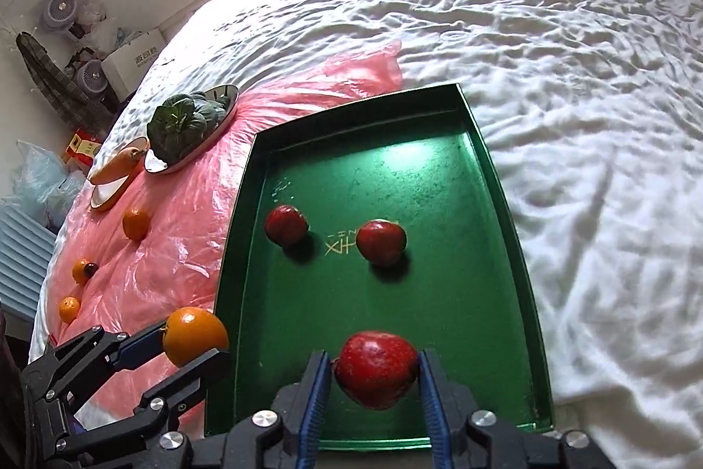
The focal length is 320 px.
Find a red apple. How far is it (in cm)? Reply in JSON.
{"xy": [378, 366], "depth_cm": 10.3}
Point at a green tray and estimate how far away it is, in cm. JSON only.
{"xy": [407, 157], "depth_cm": 27.4}
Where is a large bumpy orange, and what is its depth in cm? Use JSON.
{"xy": [194, 331], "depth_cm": 14.9}
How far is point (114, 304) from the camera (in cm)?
29.2
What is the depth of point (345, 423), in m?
0.19
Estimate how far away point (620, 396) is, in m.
0.14
